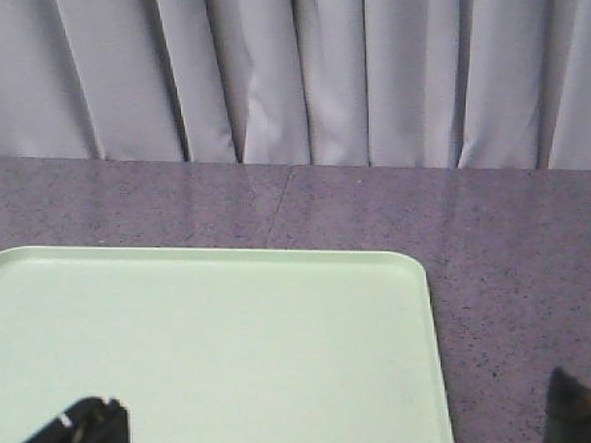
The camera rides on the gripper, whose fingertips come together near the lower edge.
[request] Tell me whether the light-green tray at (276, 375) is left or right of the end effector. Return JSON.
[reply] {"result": "left"}
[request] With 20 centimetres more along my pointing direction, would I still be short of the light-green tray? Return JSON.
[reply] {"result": true}
